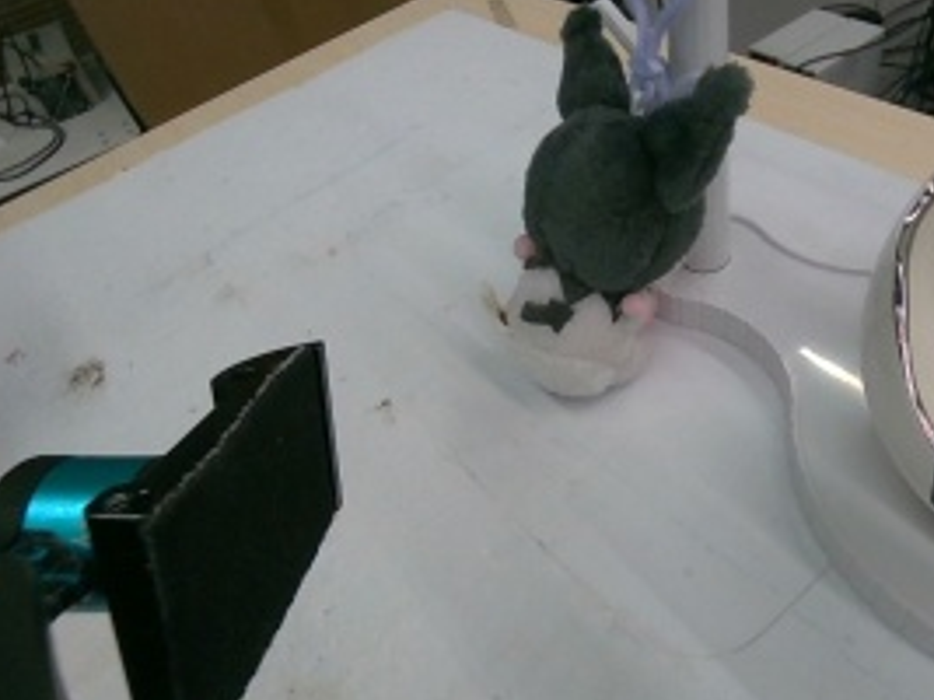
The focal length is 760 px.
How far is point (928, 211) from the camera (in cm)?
20.3
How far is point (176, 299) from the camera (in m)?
0.382
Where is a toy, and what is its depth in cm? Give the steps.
Location: (624, 166)
Edges: (526, 182), (689, 246)
Span in pixels = sqrt((689 - 526)^2 + (246 - 182)^2) = 175 px
Actual span: about 5.8 cm
Depth = focal length * actual span / span in pixels = 760 * 5.8 / 175 = 25.2 cm
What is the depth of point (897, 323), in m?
0.187
